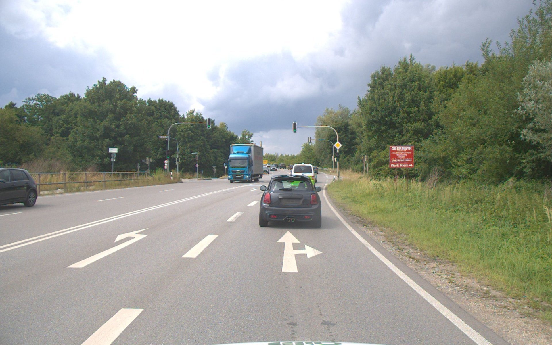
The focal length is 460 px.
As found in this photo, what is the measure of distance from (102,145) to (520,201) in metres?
41.4

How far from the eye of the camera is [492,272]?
710 cm

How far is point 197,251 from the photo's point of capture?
346 inches

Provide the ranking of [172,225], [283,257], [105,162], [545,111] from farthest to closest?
[105,162] > [545,111] > [172,225] > [283,257]

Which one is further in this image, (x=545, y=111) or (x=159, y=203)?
(x=159, y=203)

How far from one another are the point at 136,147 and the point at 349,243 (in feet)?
138

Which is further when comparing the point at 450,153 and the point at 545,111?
the point at 450,153

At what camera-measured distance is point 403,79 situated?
134 feet

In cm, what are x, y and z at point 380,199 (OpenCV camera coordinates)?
(449, 129, 2090)

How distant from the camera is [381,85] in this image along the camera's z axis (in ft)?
139

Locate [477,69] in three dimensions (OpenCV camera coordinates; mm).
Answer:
(8610, -4179, 20286)

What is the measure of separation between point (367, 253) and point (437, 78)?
39.1 m

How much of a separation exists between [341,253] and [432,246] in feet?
6.70

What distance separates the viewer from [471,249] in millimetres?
8876

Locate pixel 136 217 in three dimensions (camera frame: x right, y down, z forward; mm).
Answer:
(-4557, 1450, 14692)

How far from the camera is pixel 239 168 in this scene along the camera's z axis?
162 feet

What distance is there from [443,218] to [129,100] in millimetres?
42987

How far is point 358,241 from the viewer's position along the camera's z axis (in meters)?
10.4

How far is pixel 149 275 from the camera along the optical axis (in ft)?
22.1

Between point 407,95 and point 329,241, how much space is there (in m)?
31.4

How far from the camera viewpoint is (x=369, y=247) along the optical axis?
31.2 ft

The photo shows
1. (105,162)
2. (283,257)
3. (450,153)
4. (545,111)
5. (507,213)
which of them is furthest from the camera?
(105,162)

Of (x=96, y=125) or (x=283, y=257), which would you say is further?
(x=96, y=125)
